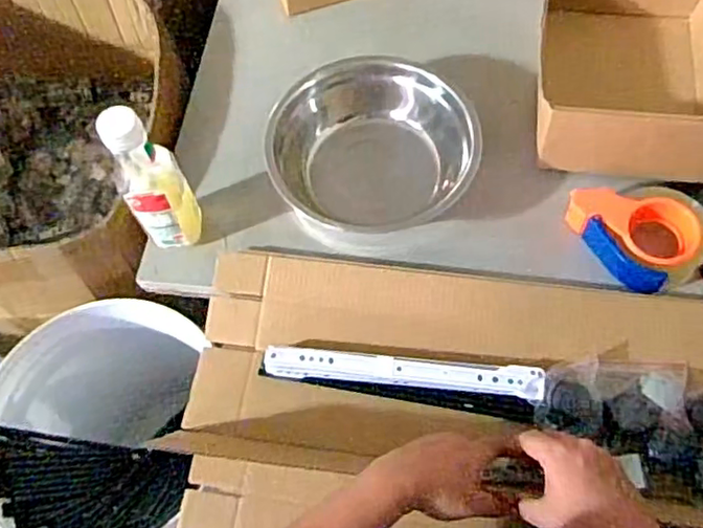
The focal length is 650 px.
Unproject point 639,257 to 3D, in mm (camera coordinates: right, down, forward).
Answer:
(316, -7, 707)

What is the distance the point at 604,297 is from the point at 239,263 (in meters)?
0.420

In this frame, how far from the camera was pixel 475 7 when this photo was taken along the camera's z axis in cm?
91.2

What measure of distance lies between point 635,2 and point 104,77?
82.3cm

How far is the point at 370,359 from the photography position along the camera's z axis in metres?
0.705

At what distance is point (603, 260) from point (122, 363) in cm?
64.8

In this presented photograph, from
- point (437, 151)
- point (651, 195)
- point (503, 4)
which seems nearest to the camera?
point (651, 195)

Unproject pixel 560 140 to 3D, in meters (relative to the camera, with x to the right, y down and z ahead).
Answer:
(0.245, -0.144, 0.756)

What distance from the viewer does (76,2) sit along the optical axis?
38.37 inches

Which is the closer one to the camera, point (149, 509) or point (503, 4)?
point (149, 509)

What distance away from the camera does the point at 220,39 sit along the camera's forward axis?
0.932 metres

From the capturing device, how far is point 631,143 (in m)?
0.735

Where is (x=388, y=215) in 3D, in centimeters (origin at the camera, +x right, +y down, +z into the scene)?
(4.8, -6.2, 82.8)

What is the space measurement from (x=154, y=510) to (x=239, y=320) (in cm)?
27.8

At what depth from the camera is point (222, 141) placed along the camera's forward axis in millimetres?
865

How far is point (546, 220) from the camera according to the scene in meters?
0.784

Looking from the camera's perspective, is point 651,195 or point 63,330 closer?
point 651,195

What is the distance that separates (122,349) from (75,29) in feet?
1.670

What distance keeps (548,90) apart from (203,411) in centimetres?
59.5

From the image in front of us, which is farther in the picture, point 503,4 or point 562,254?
point 503,4

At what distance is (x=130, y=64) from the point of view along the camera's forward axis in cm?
107.9

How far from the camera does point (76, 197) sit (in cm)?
107.0

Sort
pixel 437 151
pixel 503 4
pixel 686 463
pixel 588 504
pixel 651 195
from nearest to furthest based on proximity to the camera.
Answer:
pixel 588 504
pixel 686 463
pixel 651 195
pixel 437 151
pixel 503 4
